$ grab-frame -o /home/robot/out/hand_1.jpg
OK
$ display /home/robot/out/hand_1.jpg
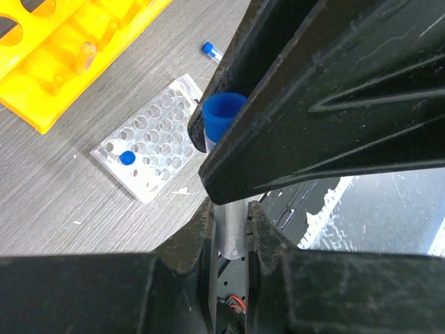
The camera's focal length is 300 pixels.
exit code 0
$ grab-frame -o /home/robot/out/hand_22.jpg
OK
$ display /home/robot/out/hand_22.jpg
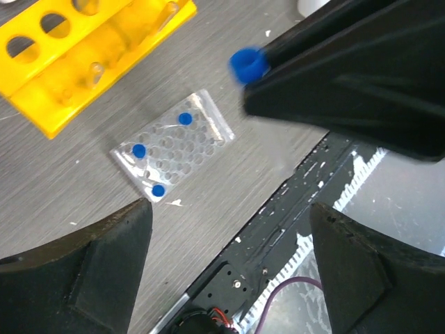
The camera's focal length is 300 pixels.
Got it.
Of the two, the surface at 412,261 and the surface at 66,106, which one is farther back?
The surface at 66,106

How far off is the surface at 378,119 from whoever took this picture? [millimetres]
113 millimetres

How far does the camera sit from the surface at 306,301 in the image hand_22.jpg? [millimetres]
509 millimetres

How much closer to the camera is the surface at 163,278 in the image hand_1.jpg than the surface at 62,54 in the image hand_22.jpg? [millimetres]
208 millimetres

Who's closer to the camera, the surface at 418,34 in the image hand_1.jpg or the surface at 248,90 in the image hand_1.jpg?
The surface at 418,34 in the image hand_1.jpg

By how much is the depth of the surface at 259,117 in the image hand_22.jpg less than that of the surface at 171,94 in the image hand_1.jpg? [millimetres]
240 millimetres

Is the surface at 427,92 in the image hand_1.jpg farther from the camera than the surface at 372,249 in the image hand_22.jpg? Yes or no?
No

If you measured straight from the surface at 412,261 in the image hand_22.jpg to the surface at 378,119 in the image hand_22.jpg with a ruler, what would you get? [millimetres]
62 millimetres

